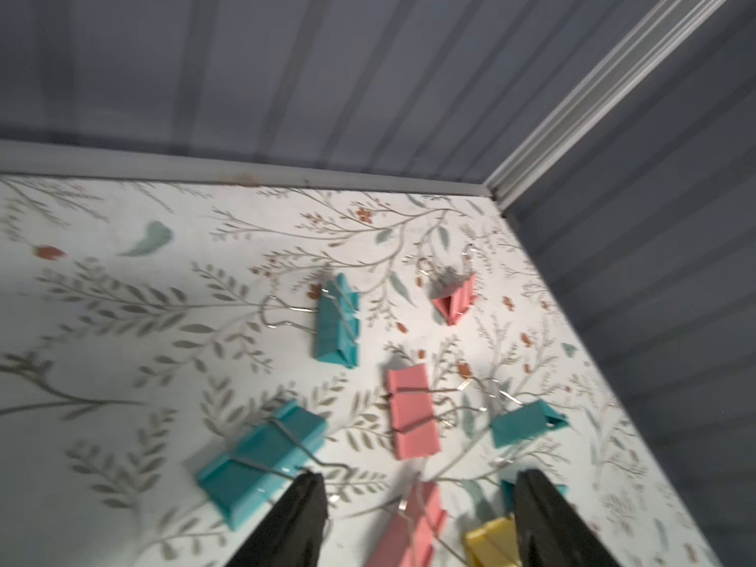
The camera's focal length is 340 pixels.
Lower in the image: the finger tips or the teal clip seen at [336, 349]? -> The finger tips.
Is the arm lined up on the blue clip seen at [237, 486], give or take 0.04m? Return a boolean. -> False
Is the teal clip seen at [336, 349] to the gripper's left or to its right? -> Left.
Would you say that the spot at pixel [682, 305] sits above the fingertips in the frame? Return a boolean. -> True.
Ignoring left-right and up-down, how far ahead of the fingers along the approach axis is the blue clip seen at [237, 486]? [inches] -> 1.1in.
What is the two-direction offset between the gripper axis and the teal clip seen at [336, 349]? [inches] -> Left: 1.8in and down: 1.1in.
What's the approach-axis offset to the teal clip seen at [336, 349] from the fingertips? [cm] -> 9.8cm.
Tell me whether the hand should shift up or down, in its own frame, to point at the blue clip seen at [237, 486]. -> Down.
